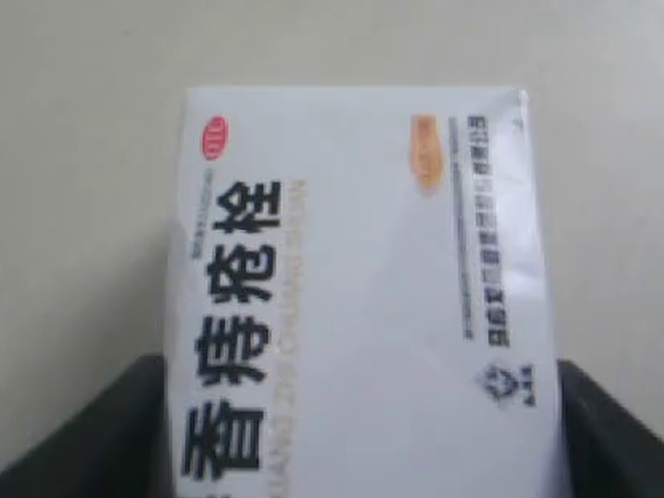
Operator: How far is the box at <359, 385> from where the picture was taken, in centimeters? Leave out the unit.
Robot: 9.6
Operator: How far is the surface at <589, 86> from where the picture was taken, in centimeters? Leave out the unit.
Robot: 17.7
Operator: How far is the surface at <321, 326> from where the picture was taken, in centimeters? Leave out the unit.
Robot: 9.8
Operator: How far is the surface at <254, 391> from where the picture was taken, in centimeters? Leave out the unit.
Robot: 9.6
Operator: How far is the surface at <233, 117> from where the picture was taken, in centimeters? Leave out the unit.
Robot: 11.0
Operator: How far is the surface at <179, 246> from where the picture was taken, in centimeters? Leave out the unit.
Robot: 10.3
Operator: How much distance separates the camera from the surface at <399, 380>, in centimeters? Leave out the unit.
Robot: 9.6
